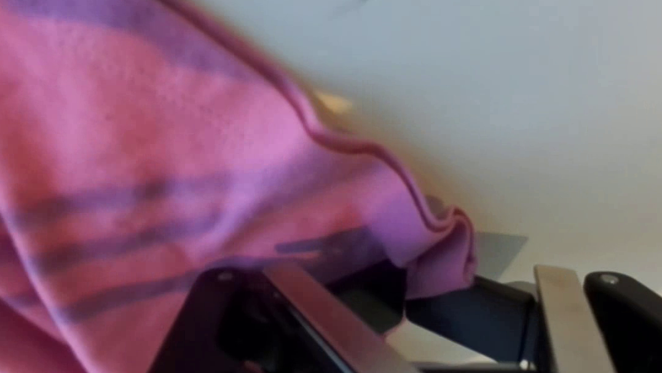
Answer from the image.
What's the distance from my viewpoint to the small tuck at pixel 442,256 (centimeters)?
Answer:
approx. 13.2 centimeters
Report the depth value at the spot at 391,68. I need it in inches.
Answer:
approx. 3.8 inches
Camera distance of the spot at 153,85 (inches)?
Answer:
approx. 3.8 inches
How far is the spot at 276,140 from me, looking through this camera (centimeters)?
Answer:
approx. 10.7 centimeters
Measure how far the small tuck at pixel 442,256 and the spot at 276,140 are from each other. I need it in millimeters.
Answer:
approx. 60 millimeters
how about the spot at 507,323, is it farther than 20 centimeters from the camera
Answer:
no
